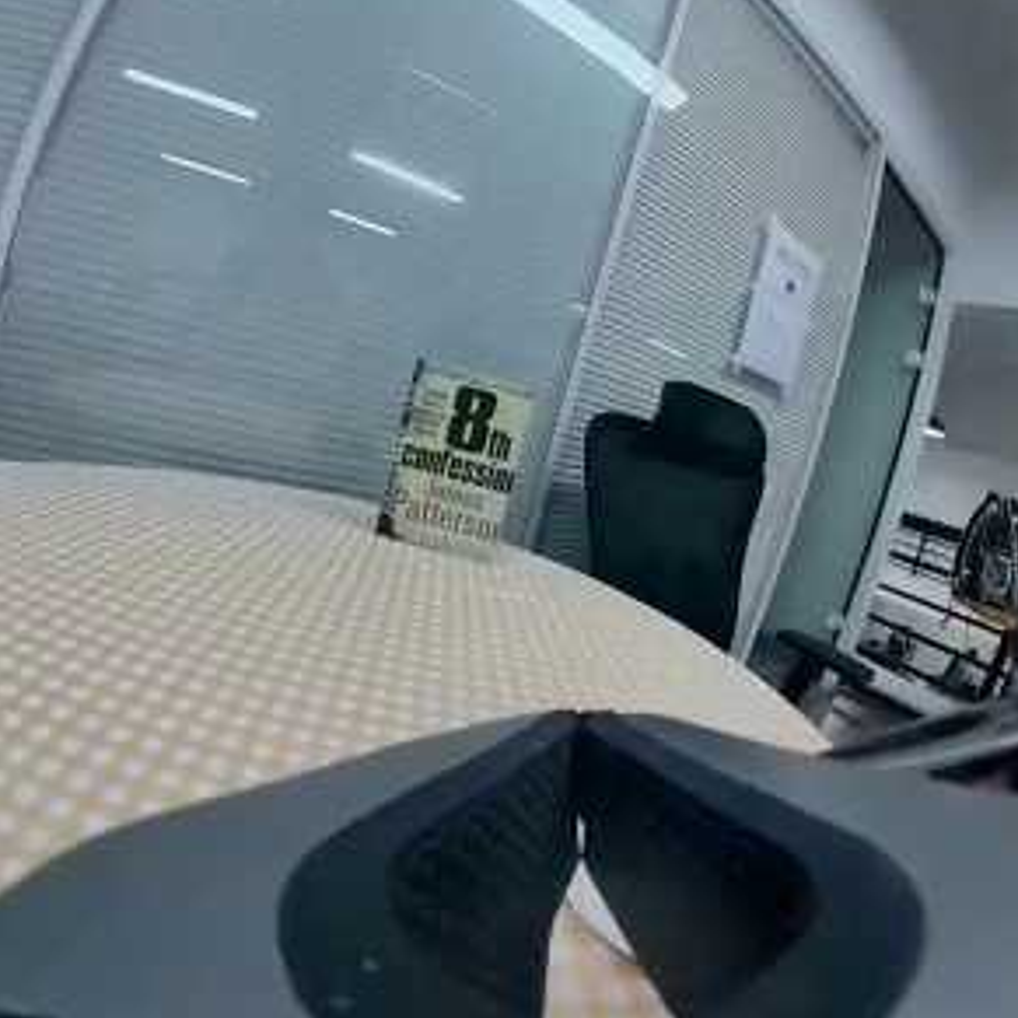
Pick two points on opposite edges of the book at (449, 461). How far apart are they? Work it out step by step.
Real size ≈ 17.1 cm
Endpoints: (396, 446), (517, 480)
Apparent size = √((517 - 396)² + (480 - 446)²) = 126 px
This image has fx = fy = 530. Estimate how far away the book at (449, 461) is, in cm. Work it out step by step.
Depth = focal length × real size / apparent size = 530 × 17.1 / 126 = 71.9 cm
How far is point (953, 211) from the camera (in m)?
2.152
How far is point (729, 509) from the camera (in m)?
1.227
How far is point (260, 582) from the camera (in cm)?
45.8
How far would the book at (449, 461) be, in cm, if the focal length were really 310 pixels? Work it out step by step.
Depth = focal length × real size / apparent size = 310 × 17.1 / 126 = 42.1 cm
